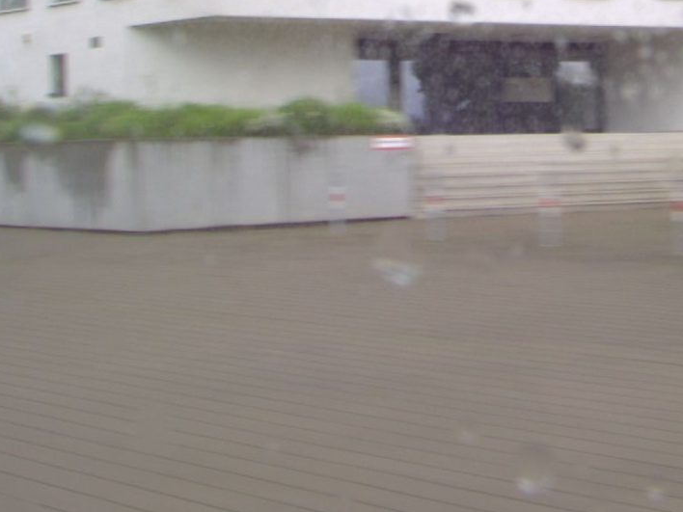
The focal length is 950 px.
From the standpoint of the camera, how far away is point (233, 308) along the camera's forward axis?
28.9 ft

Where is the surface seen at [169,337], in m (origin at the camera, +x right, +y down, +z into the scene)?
(-1.31, 0.60, 7.80)

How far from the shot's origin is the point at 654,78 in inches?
880

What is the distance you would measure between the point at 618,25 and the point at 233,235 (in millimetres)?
9672

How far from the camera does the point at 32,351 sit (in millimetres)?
7555

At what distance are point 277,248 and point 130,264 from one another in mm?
1927

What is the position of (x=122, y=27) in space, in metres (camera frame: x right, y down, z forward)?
(-4.38, -4.50, 19.80)

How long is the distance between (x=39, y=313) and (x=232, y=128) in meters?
6.74

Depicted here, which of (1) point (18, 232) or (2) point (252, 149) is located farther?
(1) point (18, 232)

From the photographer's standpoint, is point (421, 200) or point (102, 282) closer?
point (102, 282)

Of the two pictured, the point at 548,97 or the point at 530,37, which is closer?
the point at 530,37

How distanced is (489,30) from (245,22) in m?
5.39

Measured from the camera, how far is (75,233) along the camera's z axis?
15.9 metres

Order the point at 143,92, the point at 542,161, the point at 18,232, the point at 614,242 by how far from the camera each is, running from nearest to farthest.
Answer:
the point at 614,242
the point at 18,232
the point at 542,161
the point at 143,92

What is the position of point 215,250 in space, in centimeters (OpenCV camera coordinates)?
(-164, -10, 1311)

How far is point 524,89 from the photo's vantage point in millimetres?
23531

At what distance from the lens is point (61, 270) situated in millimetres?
11807

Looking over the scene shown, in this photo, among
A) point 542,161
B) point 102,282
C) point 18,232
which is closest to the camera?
point 102,282

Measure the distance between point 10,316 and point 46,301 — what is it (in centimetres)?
62

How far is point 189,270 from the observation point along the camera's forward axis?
441 inches

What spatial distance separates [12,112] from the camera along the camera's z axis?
1867cm

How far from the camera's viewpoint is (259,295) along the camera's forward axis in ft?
30.6

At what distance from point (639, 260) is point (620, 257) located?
1.45ft
